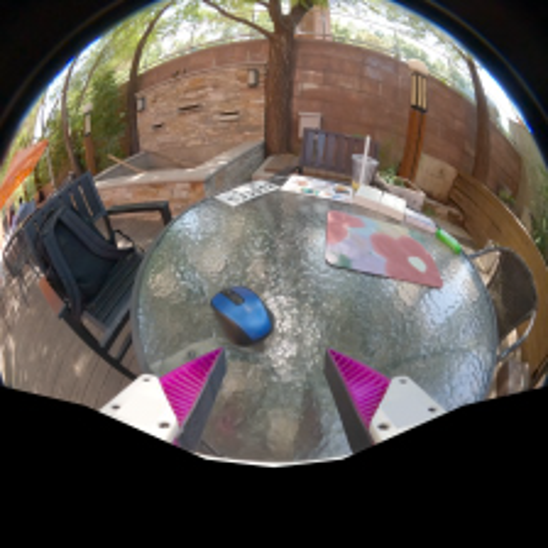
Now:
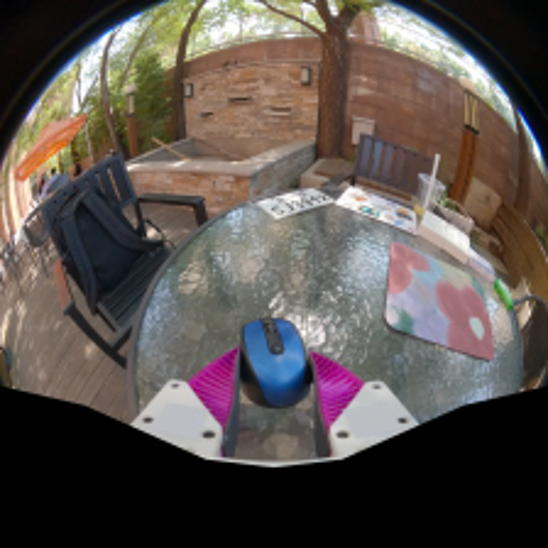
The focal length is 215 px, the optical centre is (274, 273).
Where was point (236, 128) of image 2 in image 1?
[186, 136]
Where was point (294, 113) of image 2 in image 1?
[242, 116]
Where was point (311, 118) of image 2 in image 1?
[259, 118]
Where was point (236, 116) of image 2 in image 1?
[186, 124]
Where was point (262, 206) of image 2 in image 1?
[220, 198]
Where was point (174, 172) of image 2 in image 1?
[133, 185]
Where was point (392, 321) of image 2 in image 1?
[333, 261]
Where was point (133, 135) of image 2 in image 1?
[90, 155]
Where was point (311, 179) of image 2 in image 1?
[262, 177]
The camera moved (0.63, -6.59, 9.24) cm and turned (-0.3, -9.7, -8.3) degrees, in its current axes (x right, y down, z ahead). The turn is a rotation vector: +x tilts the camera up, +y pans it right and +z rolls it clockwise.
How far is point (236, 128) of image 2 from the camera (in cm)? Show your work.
Match in image 1: (186, 136)
Lens distortion: too large to triangulate
Depth by eye: about 294.6 cm
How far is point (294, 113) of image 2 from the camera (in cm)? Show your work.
Match in image 1: (242, 116)
Lens distortion: too large to triangulate
Depth by eye: about 246.0 cm
